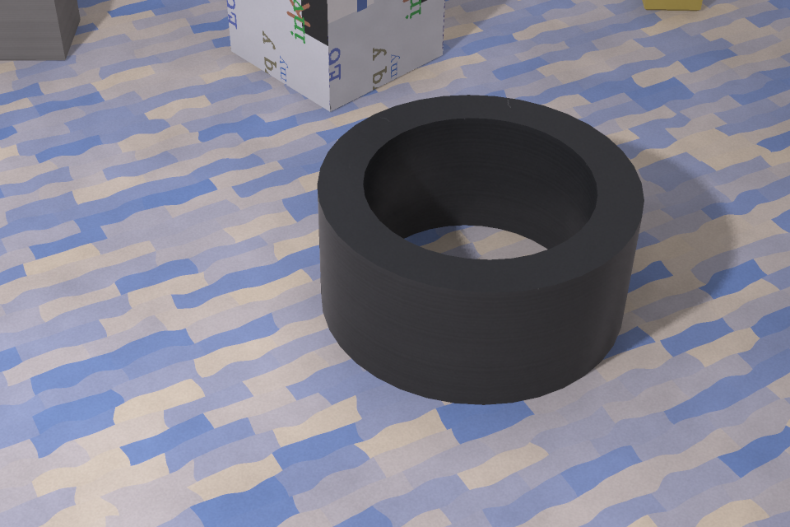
est. distance the point at column 262, row 0 to the point at column 585, row 366 (cm):
22
the point at column 62, row 507/the point at column 488, row 246 closer to camera:
point at column 62, row 507
direct distance the point at column 581, row 355–the point at column 62, row 507 (cm):
17
relative depth the point at column 18, row 43 wrt the point at column 585, row 366 (cm):
14
more distant: the point at column 262, row 0 or the point at column 374, row 341:
point at column 262, row 0
the point at column 581, row 355 distance to camera (cm):
38
